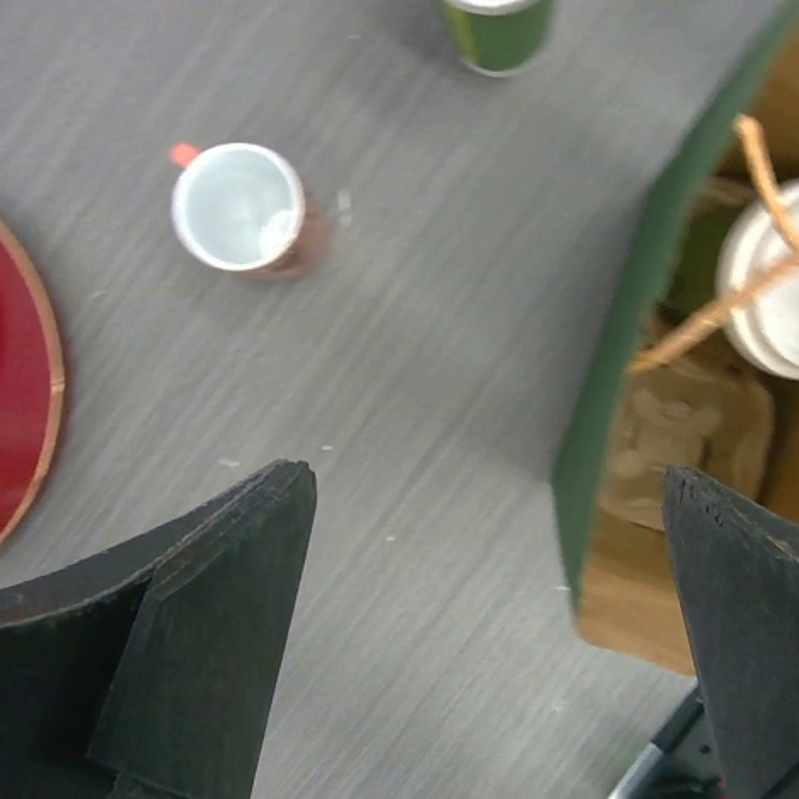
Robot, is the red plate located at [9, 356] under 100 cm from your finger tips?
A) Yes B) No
A
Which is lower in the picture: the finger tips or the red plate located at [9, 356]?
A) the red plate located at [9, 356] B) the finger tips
B
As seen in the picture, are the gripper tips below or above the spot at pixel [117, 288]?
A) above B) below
B
